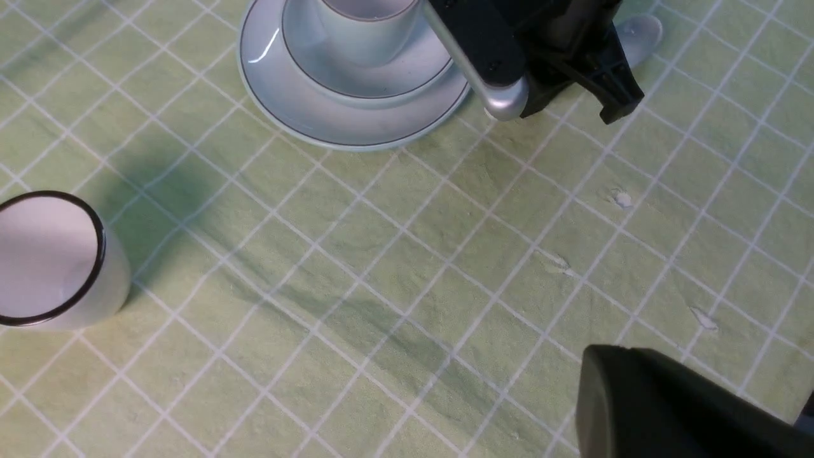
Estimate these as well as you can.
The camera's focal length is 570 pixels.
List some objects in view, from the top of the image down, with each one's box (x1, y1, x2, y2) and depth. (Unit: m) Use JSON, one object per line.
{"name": "white cup", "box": [315, 0, 423, 67], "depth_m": 0.373}
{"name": "white plate", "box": [237, 0, 469, 151], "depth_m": 0.426}
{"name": "white plate", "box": [280, 0, 453, 106], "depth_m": 0.440}
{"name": "white cup", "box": [0, 191, 131, 330], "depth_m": 0.363}

